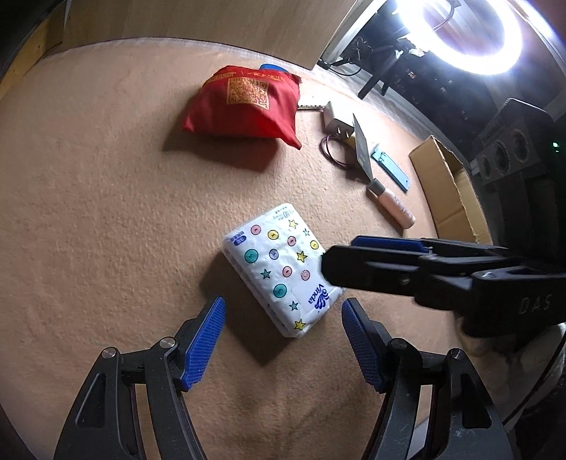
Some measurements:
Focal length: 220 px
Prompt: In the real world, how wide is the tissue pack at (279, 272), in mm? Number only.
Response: 71

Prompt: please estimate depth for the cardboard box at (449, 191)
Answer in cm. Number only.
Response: 25.9

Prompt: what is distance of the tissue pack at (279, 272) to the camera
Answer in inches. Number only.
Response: 4.8

